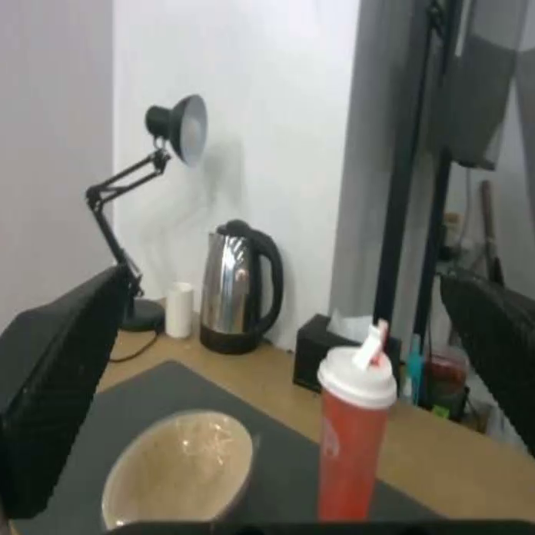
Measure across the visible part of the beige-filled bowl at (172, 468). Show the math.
True size ~ 17.5 cm
Opposite edges: (109, 474), (251, 461)
Size in pixels = sqrt((251 - 109)**2 + (474 - 461)**2) = 143 px
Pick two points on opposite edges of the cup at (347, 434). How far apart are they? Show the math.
True size ~ 6.9 cm
Opposite edges: (321, 434), (383, 434)
Size in pixels = 383 - 321 = 62 px
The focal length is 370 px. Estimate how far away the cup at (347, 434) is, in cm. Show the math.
Depth = focal length * true size / size in pixels = 370 * 6.9 / 62 = 41.2 cm
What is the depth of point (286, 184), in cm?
92.1
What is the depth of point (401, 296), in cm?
125.1
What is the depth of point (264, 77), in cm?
92.4
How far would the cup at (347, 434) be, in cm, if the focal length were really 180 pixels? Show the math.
Depth = focal length * true size / size in pixels = 180 * 6.9 / 62 = 20.0 cm
